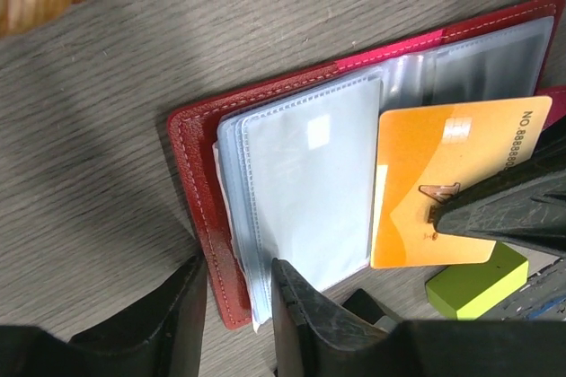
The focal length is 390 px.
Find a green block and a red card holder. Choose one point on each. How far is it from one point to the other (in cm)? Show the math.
Green block: pixel (466, 289), depth: about 21.7 cm
Red card holder: pixel (194, 120), depth: about 11.8 cm
Difference in the image plane: about 15.7 cm
Depth difference = 21.7 - 11.8 = 9.9 cm
Total distance = sqrt(difference in the image plane^2 + depth difference^2) = sqrt(15.7^2 + 9.9^2) = 18.6 cm
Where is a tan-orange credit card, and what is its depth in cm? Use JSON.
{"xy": [448, 144], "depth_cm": 14.2}
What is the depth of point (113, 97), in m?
0.106
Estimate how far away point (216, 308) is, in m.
0.170
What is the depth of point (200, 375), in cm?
19.0
